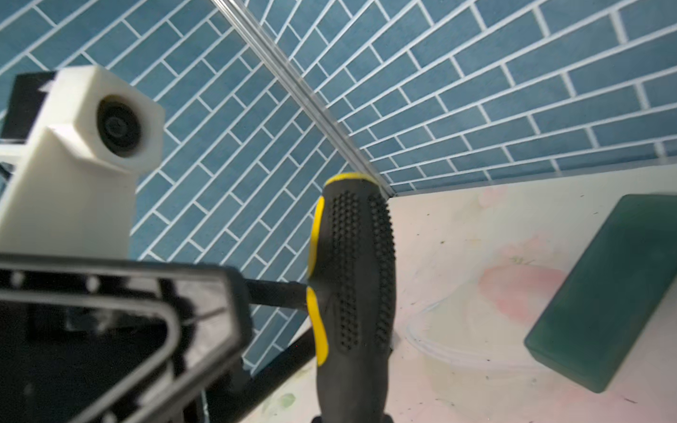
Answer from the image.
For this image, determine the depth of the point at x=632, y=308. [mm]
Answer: It's about 267mm away.
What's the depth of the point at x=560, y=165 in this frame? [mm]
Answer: Close to 504mm.
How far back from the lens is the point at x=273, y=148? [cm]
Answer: Depth: 77.7cm.
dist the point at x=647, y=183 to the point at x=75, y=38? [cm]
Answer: The distance is about 92.2cm.
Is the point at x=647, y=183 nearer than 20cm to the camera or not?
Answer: no
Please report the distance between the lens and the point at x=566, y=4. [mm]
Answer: I'd estimate 362mm.
